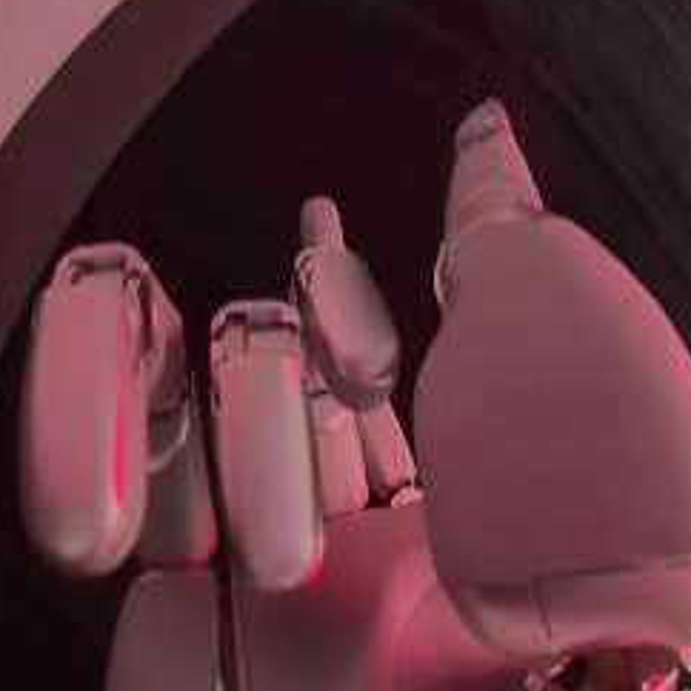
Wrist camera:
Query: How far from the camera would you say the surface at <115, 58> is (m)?
Result: Estimated at 0.190m.
Query: How far do you reckon the surface at <141, 64> is from the surface at <121, 189> (m)?
Result: Looks like 0.080m.
Query: depth of the surface at <141, 64>
Give it in m.
Result: The depth is 0.214m.
Query: is the camera less than 0.2m away from the surface at <121, 189>
Result: no
Query: Range to the surface at <138, 135> (m)?
Result: The depth is 0.263m.
